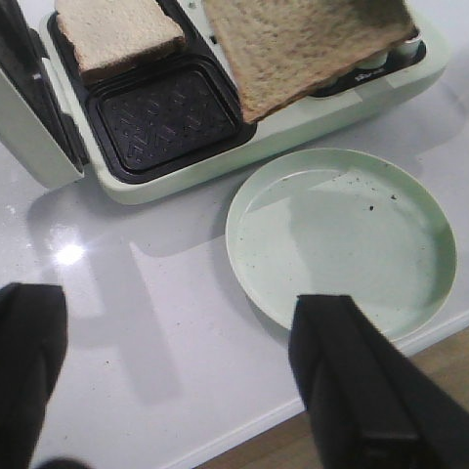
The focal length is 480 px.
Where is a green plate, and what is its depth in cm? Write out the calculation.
Pixel: (326, 220)
Edge pixels: (226, 228), (456, 254)
Size in pixels = √((456 - 226)² + (254 - 228)²) = 231 px
Physical size ≈ 18.4 cm
Distance from the camera = focal length × physical size / size in pixels = 480 × 18.4 / 231 = 38.2 cm
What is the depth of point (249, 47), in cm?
32.7
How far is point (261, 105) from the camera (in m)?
0.31
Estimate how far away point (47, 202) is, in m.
0.46
